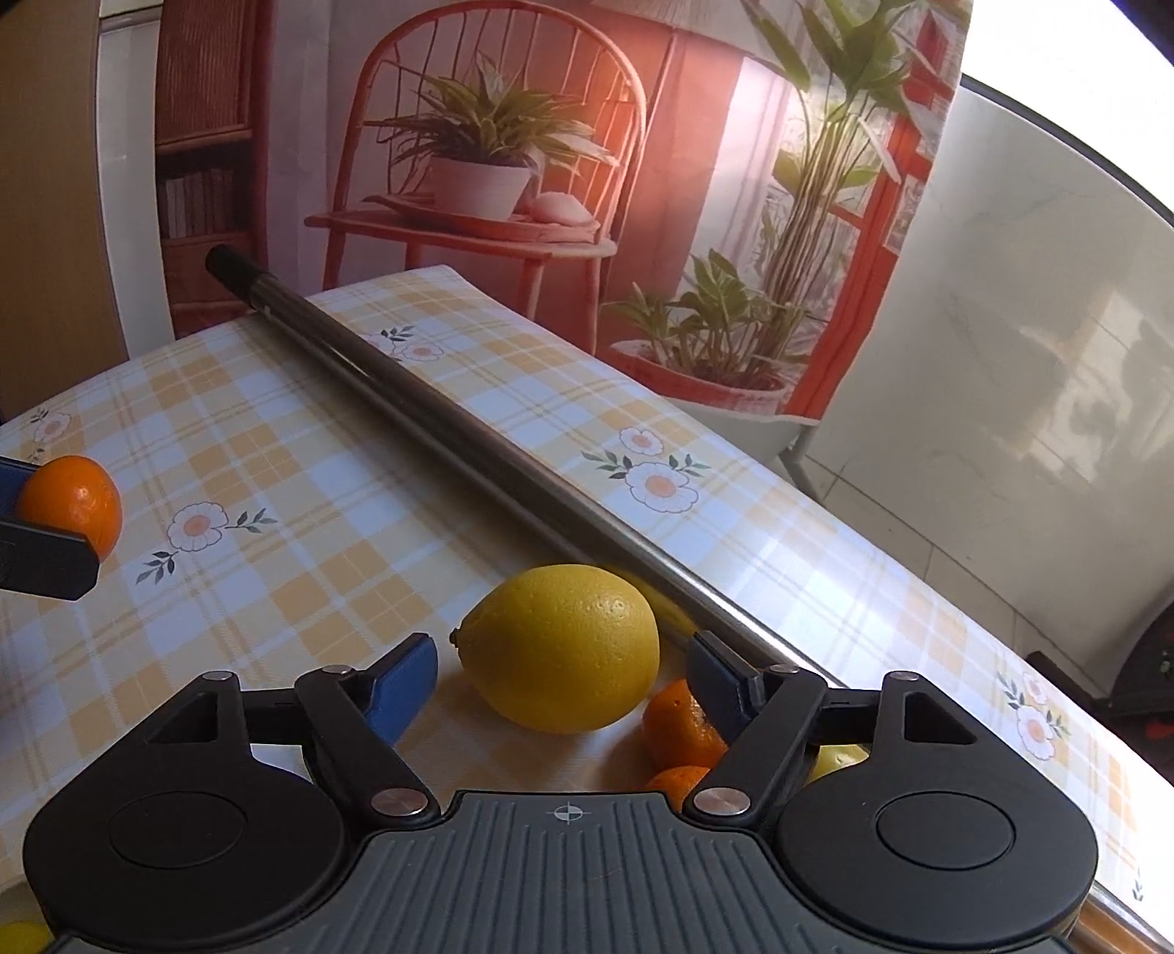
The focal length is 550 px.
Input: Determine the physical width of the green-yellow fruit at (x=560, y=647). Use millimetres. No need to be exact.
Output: around 56 mm
